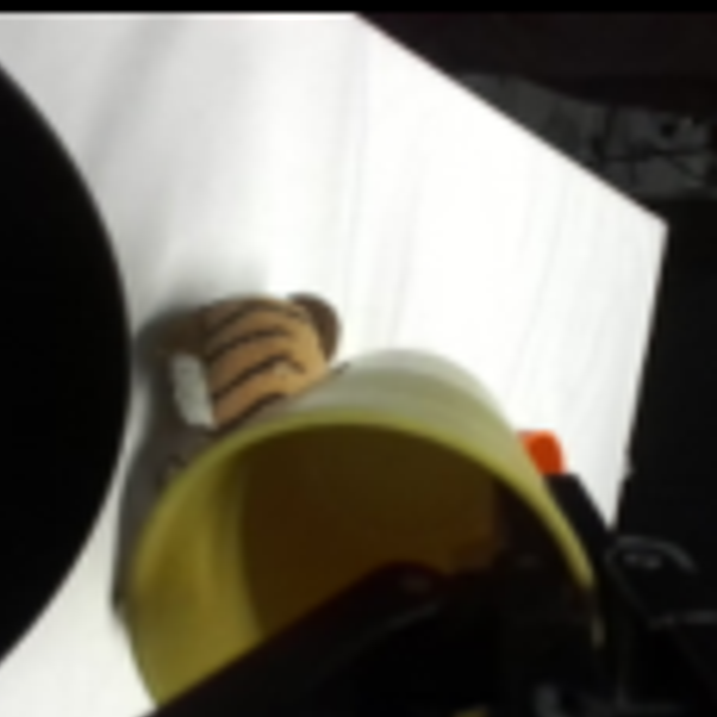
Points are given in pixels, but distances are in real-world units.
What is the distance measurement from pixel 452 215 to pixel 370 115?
9.1 cm

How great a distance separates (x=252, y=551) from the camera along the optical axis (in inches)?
6.46

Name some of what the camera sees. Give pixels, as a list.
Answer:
- yellow cup [352,545]

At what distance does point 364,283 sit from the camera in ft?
1.280

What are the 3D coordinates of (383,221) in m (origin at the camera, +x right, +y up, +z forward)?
(0.014, 0.070, 0.396)

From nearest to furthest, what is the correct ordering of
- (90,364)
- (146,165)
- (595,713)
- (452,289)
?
(595,713)
(90,364)
(146,165)
(452,289)

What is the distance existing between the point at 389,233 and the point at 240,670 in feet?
1.071

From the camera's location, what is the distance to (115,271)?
0.198m

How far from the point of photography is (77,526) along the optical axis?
0.653ft

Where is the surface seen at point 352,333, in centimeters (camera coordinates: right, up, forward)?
(-0.3, 1.2, 38.7)

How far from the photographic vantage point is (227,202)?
12.41 inches

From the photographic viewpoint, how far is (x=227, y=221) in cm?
31.6

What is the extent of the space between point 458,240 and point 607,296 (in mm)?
265

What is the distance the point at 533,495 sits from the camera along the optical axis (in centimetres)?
11.7

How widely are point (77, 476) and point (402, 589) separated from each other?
0.124m

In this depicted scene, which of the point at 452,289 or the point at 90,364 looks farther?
the point at 452,289

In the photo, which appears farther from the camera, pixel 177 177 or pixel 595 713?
pixel 177 177

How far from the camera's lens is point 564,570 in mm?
111
